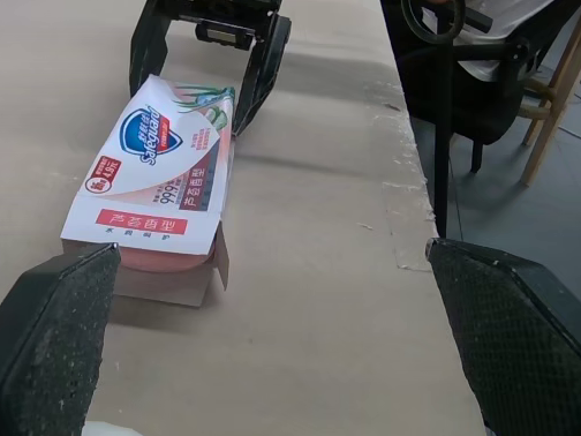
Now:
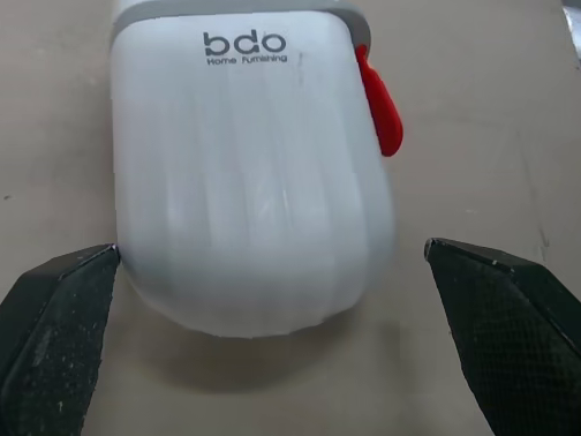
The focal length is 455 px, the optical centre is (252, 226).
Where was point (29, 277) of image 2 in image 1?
on the gripper
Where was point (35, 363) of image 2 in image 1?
on the gripper
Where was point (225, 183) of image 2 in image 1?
out of view
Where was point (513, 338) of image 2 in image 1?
on the gripper
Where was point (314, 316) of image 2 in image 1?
moved
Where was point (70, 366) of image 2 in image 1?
on the gripper
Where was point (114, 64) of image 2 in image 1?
moved
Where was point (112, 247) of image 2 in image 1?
on the gripper
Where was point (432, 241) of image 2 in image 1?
on the gripper
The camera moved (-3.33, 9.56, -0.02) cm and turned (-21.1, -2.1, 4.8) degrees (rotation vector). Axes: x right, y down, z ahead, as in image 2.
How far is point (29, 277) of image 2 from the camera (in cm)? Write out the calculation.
Match in image 1: it moves with the camera, so can't triangulate
Depth by eye: about 7.4 cm
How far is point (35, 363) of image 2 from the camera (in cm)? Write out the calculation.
Match in image 1: it moves with the camera, so can't triangulate
Depth by eye: about 6.2 cm
